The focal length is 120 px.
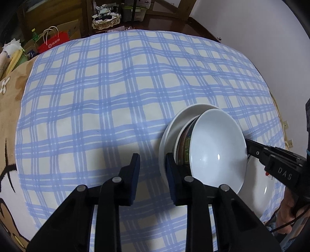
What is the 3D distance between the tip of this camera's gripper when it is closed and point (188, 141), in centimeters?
4.4

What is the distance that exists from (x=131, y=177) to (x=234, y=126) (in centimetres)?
15.1

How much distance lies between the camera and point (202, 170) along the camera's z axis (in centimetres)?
15.5

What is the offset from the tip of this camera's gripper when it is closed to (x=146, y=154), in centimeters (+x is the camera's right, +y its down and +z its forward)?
(-1.0, 0.5, 3.4)

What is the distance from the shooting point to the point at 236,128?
142 mm

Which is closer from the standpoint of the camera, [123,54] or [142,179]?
[142,179]

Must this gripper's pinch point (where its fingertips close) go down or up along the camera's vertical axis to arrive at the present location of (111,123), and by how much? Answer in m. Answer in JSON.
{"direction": "up", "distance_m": 0.039}

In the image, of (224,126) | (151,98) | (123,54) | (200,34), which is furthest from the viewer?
(200,34)

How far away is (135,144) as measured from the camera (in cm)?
16.6

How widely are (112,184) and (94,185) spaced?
10.1cm

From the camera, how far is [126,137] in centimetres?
16.8

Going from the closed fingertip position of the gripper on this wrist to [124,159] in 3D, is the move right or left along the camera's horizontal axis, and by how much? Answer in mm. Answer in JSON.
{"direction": "left", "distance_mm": 40}

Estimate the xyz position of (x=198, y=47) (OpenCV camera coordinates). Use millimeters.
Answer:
(138, -239, 286)

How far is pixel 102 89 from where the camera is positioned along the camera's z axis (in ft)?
0.629

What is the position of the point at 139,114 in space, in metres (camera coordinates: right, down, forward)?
(-0.021, -0.018, 0.183)

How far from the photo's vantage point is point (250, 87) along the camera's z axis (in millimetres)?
278

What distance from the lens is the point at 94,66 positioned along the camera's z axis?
202mm

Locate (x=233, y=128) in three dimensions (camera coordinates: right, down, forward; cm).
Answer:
(11.6, 0.4, 14.4)

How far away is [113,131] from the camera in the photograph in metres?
0.168

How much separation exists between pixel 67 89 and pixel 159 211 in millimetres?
261

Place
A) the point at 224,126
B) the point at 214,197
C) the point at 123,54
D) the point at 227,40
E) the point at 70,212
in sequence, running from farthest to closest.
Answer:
the point at 227,40 > the point at 123,54 > the point at 224,126 > the point at 214,197 > the point at 70,212

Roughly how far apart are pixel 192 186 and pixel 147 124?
0.123 metres

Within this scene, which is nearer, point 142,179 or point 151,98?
point 142,179

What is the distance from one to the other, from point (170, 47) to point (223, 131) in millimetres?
238

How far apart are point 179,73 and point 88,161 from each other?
228 mm

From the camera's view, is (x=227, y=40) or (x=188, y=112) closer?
(x=188, y=112)

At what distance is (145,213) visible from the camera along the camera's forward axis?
0.140 m
